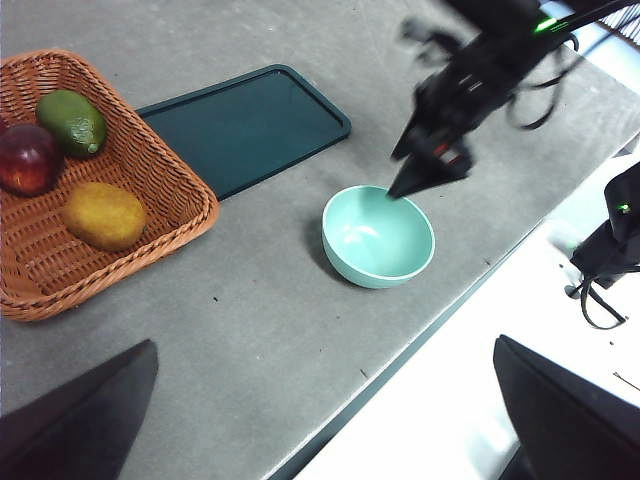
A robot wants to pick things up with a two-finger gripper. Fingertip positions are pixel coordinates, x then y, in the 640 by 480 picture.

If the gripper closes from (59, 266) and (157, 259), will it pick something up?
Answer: No

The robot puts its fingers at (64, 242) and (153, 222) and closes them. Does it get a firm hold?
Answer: Yes

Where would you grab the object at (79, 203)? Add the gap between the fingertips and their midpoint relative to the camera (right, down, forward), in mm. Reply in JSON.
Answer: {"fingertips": [[60, 242], [148, 204]], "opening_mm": 84, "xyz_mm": [-207, -17, 427]}

